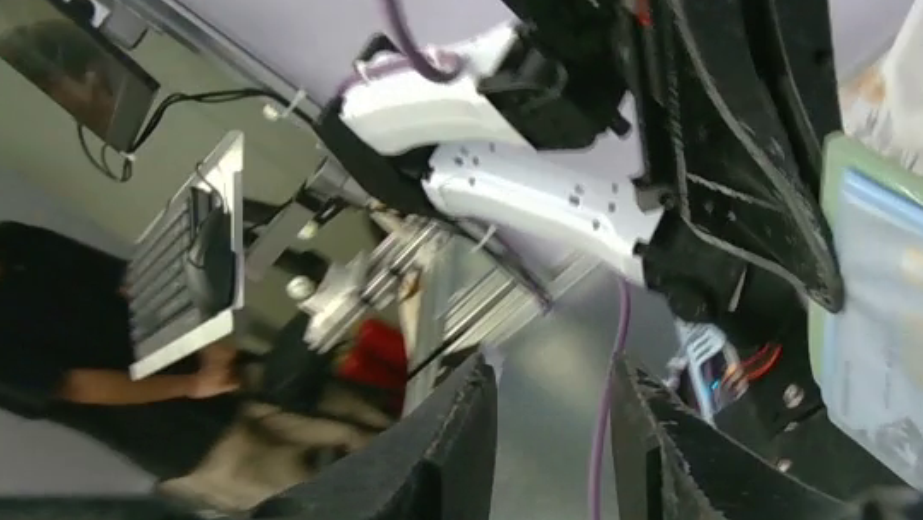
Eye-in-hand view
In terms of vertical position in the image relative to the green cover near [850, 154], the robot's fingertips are further down.
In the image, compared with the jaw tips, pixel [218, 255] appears higher.
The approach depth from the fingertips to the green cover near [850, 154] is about 77 millimetres.
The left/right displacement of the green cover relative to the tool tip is 83 millimetres to the right.
